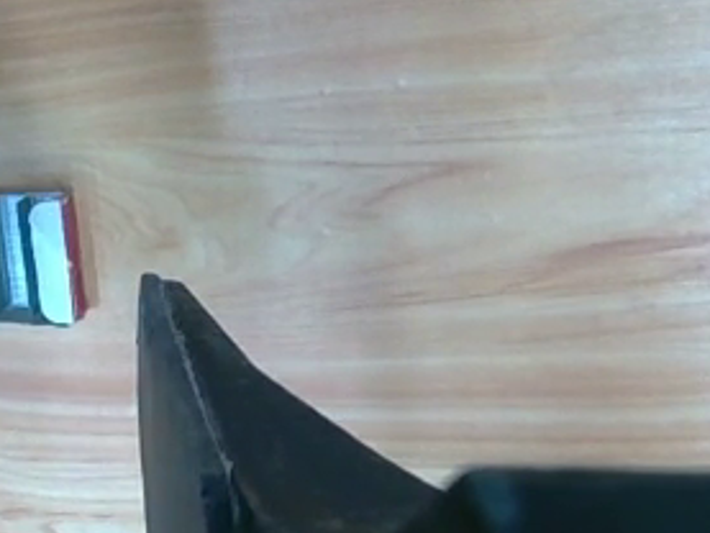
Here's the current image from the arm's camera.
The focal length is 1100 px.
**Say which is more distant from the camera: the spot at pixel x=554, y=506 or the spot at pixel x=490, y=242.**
spot at pixel x=490, y=242

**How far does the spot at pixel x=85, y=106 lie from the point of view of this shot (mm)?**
306

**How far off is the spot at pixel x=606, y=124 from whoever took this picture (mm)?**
283

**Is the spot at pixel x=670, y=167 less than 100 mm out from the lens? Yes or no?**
no

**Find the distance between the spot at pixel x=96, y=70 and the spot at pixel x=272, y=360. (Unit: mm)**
96

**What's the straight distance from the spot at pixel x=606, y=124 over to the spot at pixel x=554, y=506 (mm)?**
255

